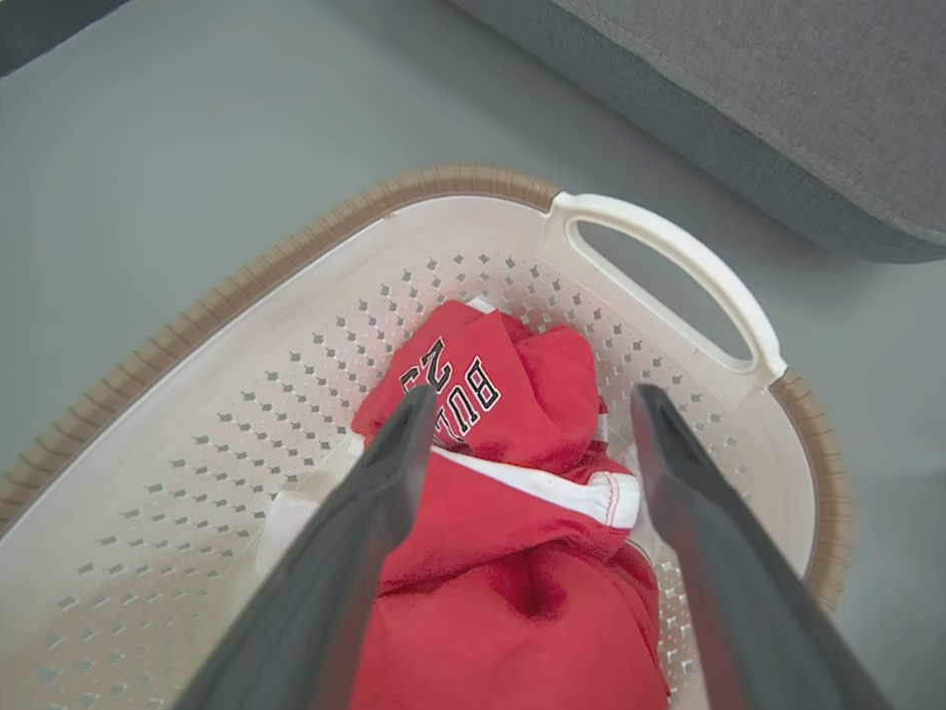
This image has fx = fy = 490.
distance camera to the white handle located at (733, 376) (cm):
19.6
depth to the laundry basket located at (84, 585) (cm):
18.8
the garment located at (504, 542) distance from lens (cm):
18.5
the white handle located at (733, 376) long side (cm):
11.2
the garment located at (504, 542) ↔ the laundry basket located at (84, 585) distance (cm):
17.3
